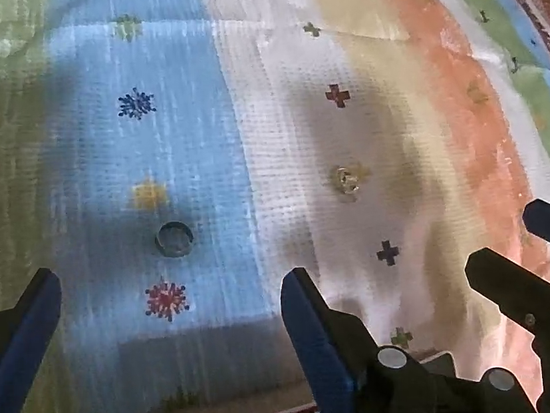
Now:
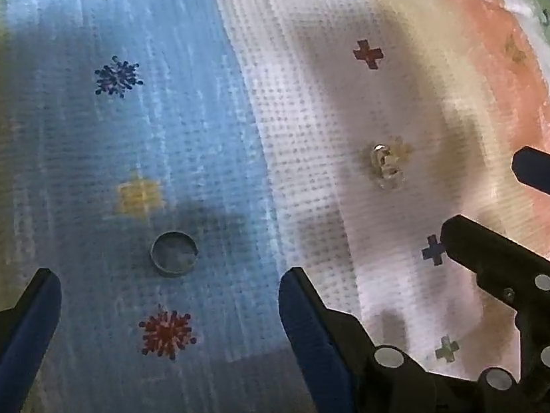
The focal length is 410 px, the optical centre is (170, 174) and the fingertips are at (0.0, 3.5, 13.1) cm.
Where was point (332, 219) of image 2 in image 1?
[300, 221]
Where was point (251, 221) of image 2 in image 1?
[235, 218]
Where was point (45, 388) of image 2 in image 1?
[66, 339]
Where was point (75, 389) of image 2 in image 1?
[90, 341]
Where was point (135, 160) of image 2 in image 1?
[147, 168]
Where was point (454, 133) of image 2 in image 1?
[410, 161]
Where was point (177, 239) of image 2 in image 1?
[178, 229]
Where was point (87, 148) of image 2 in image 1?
[110, 156]
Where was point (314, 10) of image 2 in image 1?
[294, 59]
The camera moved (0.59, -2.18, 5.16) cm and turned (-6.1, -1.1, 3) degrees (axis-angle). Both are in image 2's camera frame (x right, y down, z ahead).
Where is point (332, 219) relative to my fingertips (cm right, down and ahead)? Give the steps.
Same point in image 1: (300, 221)
Lens distortion: small
Without the rotation = (300, 221) rotated by (6.1, 1.1, -3) degrees = (309, 170)
Disparity in y = 170 - 219 = -49 px
Pixels from centre = 170 - 174 = -4 px
Depth = (focal length * move down - pixels from centre * move ahead) / disparity = (410 * (-2.18) - (-4) * 5.16) / (-49) = (-893.8 - (-20.64)) / (-49) = -873.16 / (-49) = 17.8 cm
Right of the camera ~ 7.5 cm
Down from the camera ~ 2.1 cm
Offset = (right, down, depth) - fingertips = (7.5, 2.1, 17.8) - (0.0, 3.5, 13.1) = (7.5, -1.4, 4.7) cm
Between the fingers? no
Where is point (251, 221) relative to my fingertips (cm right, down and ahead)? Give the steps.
Same point in image 1: (235, 218)
Lens distortion: small
Without the rotation = (235, 218) rotated by (6.1, 1.1, -3) degrees = (244, 171)
Disparity in y = 171 - 221 = -50 px
Pixels from centre = 171 - 174 = -3 px
Depth = (focal length * move down - pixels from centre * move ahead) / disparity = (410 * (-2.18) - (-3) * 5.16) / (-50) = (-893.8 - (-15.48)) / (-50) = -878.32 / (-50) = 17.6 cm
Right of the camera = (x - centre x) * depth / focal length = (251 - 170) * 17.6 / 410 = 3.5 cm
Down from the camera = (y - centre y) * depth / focal length = (221 - 174) * 17.6 / 410 = 2.0 cm
Offset = (right, down, depth) - fingertips = (3.5, 2.0, 17.6) - (0.0, 3.5, 13.1) = (3.5, -1.5, 4.5) cm
Between the fingers? no
